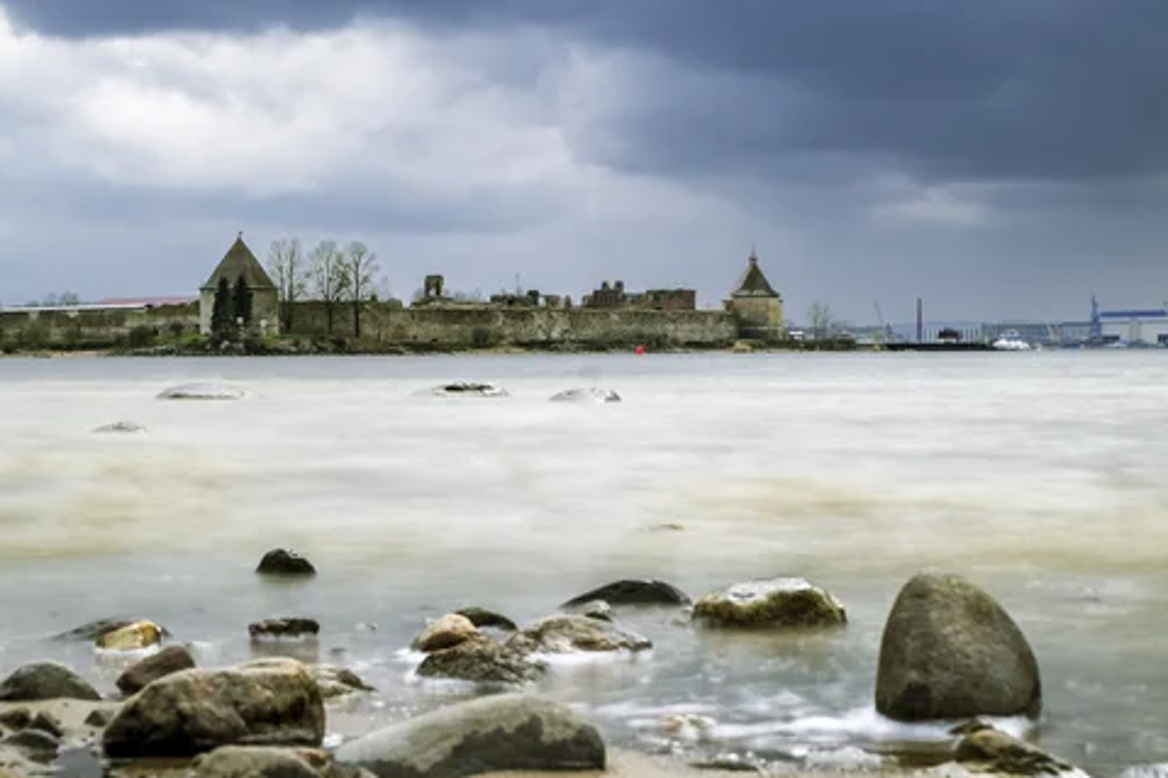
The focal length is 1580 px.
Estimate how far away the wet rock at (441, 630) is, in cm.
875.0
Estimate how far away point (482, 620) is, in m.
9.859
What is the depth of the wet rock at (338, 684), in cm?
791.8
